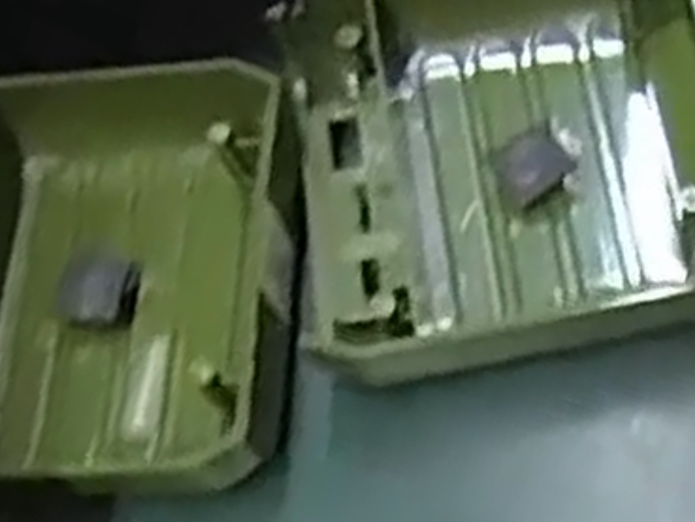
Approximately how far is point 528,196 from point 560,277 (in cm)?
1.9

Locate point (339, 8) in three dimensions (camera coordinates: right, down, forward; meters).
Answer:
(-0.001, -0.055, 0.317)

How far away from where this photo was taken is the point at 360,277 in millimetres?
300

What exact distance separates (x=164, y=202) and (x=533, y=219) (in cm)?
8.1

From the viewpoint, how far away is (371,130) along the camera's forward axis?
12.44 inches

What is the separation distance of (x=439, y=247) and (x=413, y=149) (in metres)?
0.03

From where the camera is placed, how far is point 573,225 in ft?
0.98

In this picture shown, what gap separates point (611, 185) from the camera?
0.30m

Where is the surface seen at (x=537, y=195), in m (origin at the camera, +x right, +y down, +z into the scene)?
(0.040, -0.014, 0.300)

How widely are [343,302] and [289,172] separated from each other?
0.04 m

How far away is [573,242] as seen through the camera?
298 mm

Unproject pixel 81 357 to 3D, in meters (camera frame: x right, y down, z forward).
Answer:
(-0.056, 0.021, 0.314)

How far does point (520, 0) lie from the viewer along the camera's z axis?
0.31 meters

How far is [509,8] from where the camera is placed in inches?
12.35

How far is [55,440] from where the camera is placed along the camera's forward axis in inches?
12.07

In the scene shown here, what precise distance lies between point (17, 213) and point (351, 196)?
0.248 feet

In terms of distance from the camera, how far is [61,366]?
0.31 meters
